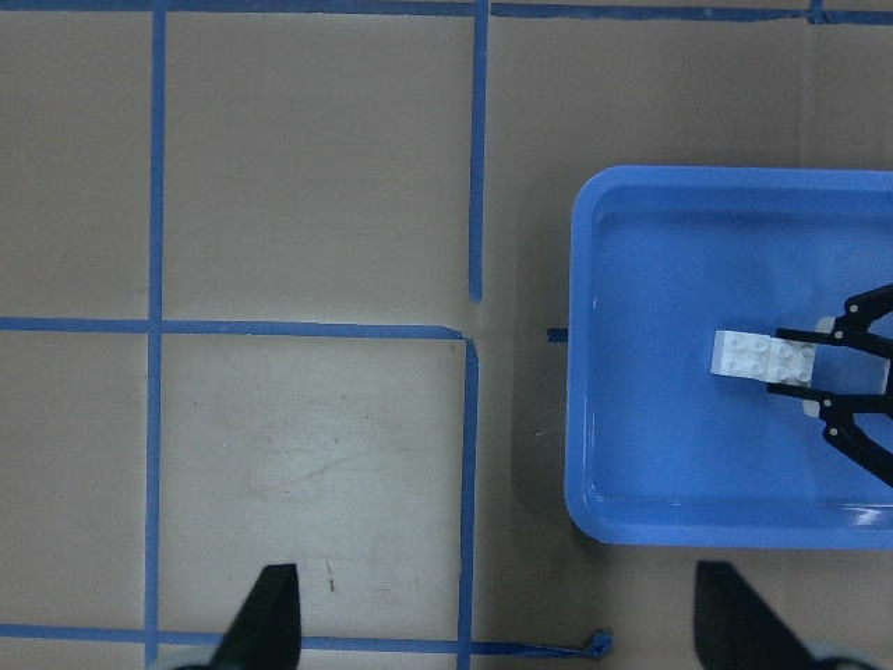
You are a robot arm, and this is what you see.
lateral and vertical gripper move to the blocks (millimetres) = 208 right, 9 up
the tray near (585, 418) horizontal side vs hand = right
the blocks approach depth from the fingertips (millimetres) = 305
tool tip to the tray along axis (millimetres) = 293
